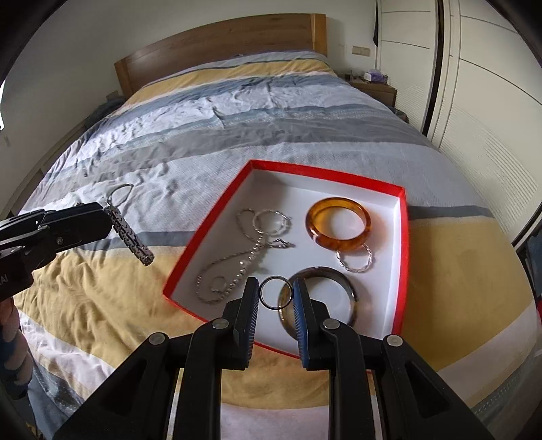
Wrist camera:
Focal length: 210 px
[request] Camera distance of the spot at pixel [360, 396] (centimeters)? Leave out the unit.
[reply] 4.1
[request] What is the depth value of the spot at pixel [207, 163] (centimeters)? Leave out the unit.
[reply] 33.9
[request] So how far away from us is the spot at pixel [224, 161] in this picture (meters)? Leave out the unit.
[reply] 0.336
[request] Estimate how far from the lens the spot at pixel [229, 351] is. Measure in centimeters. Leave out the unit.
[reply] 6.7
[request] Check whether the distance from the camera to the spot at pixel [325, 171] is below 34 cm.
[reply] Yes.
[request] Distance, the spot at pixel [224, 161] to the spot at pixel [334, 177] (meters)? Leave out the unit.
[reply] 0.191
